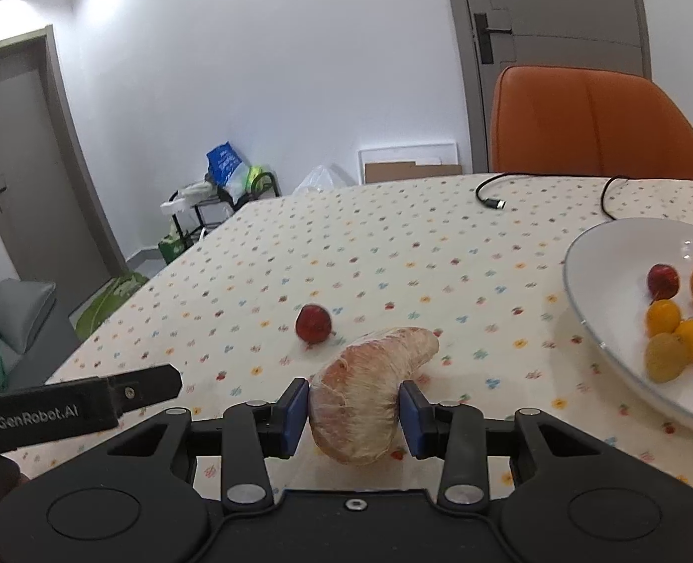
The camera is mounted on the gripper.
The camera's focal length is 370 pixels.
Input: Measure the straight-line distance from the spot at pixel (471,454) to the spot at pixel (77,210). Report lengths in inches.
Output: 114.2 inches
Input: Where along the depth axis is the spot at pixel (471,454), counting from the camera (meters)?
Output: 0.068 meters
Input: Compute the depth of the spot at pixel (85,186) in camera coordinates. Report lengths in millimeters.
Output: 2068 millimeters
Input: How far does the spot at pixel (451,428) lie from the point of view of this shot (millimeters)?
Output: 82 millimeters
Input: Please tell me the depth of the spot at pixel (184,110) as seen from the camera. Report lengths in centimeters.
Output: 184.5 centimeters
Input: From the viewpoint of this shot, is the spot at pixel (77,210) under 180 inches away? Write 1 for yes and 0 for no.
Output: 1
